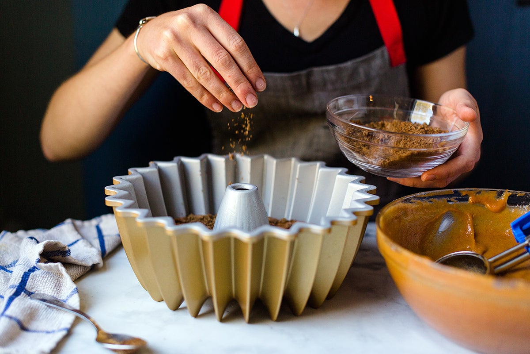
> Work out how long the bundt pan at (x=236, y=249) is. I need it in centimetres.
I'd put the bundt pan at (x=236, y=249) at 22.8 cm.
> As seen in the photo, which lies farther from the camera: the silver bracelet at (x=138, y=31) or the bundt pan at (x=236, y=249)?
I'd go with the silver bracelet.
